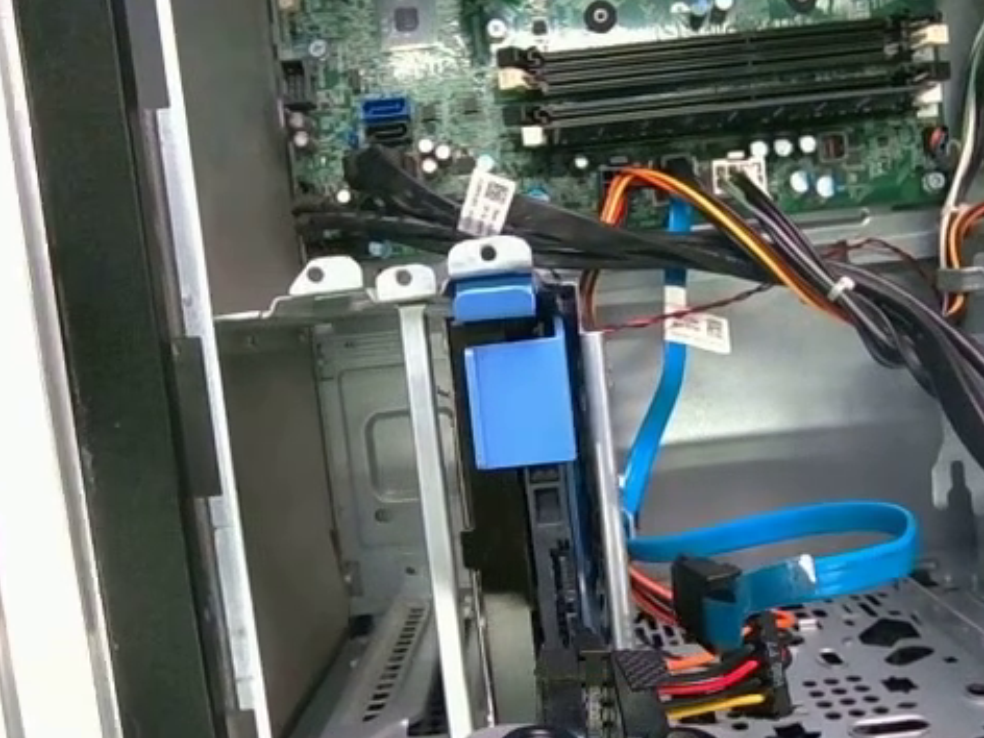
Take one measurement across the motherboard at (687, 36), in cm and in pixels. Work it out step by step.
True size: about 24.2 cm
Edges: (276, 36), (941, 36)
Apparent size = 941 - 276 = 665 px
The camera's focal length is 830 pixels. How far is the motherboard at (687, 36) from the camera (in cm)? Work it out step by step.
Distance from the camera = focal length * true size / apparent size = 830 * 24.2 / 665 = 30.2 cm
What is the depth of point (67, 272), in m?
0.156
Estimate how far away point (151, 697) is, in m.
0.162
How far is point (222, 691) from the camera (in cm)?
16.7
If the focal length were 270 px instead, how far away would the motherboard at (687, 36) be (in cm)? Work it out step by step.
Distance from the camera = focal length * true size / apparent size = 270 * 24.2 / 665 = 9.8 cm
